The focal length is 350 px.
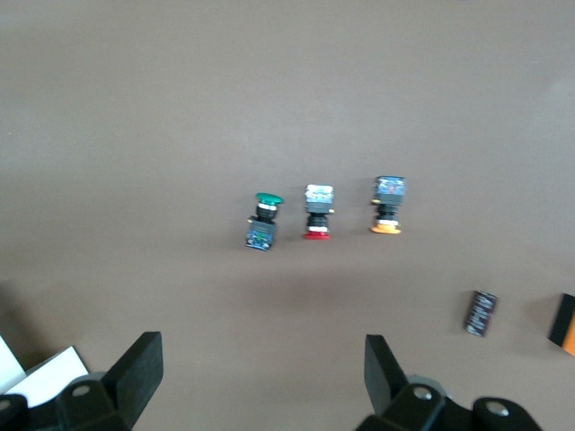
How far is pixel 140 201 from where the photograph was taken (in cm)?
51.9

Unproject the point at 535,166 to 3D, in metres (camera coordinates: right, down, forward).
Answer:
(0.359, -0.074, 0.502)

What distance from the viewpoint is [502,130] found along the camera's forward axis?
0.498m

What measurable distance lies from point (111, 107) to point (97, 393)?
495 millimetres

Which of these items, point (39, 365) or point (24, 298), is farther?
point (24, 298)

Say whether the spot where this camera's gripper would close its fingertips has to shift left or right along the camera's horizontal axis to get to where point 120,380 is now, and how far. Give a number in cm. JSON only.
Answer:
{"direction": "left", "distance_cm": 4.5}

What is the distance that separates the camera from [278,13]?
1.592ft

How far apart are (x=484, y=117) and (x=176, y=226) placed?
0.478 metres

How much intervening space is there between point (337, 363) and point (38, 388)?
416 mm

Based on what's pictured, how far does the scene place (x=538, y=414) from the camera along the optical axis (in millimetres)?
544

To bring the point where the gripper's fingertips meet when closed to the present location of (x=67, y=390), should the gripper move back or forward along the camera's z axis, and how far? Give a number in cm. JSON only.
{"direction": "back", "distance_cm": 5.8}

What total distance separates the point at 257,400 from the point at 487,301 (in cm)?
38.2

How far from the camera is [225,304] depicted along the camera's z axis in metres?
0.534

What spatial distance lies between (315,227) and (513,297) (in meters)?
0.324

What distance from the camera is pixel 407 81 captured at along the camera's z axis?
0.492 m

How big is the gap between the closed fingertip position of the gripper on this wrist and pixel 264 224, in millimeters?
332

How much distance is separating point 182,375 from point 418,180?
1.547 feet

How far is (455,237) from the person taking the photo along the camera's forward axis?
0.516 meters

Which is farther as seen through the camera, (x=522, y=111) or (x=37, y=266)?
(x=37, y=266)

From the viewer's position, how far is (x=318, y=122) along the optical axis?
501 millimetres

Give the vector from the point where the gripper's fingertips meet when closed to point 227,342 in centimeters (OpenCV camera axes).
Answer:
(-8.6, 13.6, 37.7)

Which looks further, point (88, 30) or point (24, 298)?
point (24, 298)

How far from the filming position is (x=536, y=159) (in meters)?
0.501

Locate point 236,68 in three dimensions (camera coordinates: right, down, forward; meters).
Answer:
(-0.076, -0.212, 0.495)

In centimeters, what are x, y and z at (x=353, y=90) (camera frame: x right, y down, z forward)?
(9.1, -18.1, 49.5)
